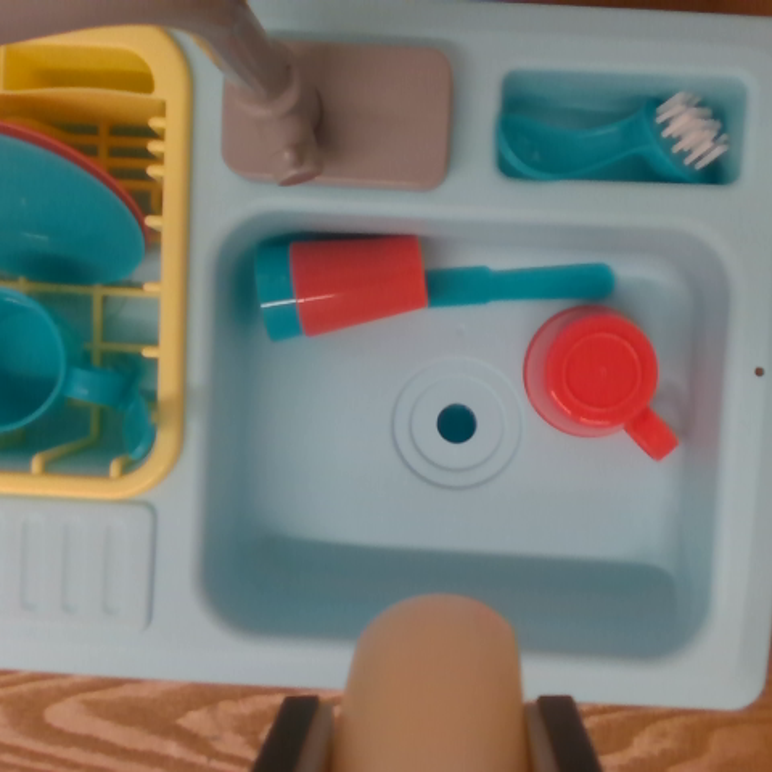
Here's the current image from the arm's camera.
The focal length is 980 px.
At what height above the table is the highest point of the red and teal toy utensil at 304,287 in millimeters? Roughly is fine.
~80 mm.
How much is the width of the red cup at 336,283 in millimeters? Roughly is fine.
~35 mm.
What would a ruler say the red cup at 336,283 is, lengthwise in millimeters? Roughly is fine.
~54 mm.
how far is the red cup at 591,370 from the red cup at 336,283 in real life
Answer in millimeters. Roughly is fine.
~110 mm.
